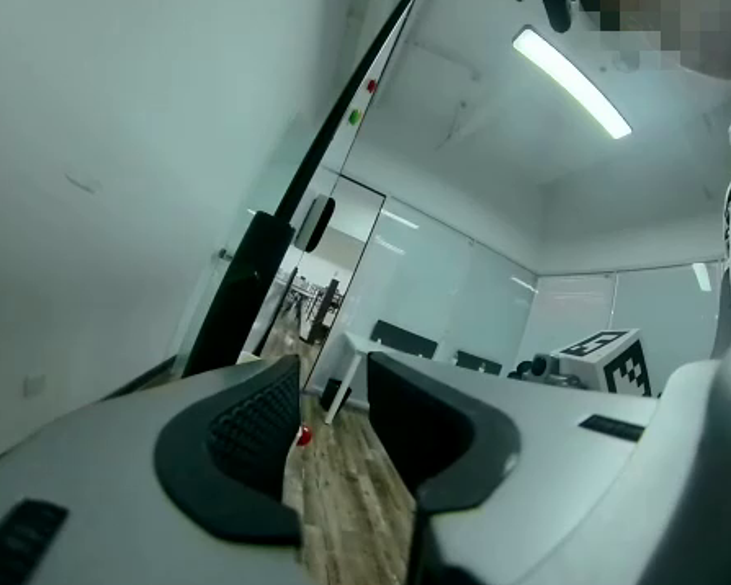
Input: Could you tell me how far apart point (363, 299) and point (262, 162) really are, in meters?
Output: 1.607
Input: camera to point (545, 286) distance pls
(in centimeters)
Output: 285.1
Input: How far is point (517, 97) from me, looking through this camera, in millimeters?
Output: 1718
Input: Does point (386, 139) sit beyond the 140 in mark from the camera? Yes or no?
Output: no
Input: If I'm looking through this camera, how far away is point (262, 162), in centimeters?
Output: 152.4
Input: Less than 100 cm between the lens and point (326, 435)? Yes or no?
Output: no
